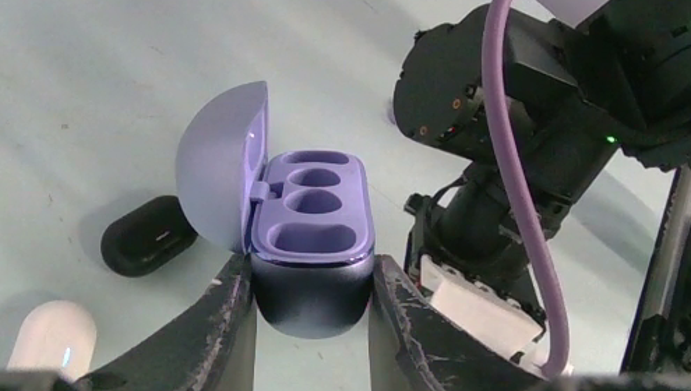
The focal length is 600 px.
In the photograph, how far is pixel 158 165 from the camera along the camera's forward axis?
0.423 metres

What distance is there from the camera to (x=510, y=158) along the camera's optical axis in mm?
238

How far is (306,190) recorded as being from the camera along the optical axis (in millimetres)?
139

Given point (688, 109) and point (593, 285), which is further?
point (593, 285)

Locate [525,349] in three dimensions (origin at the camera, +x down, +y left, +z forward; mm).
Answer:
(71, -83, 281)

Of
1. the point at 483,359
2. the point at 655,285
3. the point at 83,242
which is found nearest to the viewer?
the point at 483,359

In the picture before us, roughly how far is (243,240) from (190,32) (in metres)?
0.408

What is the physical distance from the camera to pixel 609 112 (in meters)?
0.273

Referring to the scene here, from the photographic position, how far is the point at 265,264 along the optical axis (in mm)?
126

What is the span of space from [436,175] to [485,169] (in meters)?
0.220

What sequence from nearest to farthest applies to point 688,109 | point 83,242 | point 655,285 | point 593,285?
point 688,109 < point 83,242 < point 593,285 < point 655,285

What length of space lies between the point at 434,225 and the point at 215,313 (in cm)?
26.6

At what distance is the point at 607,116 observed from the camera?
10.72 inches

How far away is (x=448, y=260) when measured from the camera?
0.330 meters

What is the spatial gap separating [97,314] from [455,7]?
520 mm

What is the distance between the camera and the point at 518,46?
0.253m

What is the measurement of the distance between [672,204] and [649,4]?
0.494m

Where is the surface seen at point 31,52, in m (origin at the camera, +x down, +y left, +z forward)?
(-0.103, 0.227, 0.423)

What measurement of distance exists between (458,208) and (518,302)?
59mm

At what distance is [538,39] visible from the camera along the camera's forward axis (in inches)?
10.58

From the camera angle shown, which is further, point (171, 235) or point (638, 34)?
point (171, 235)

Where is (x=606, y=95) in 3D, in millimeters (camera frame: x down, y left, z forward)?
(-46, -120, 279)

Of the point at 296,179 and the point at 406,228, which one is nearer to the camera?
the point at 296,179
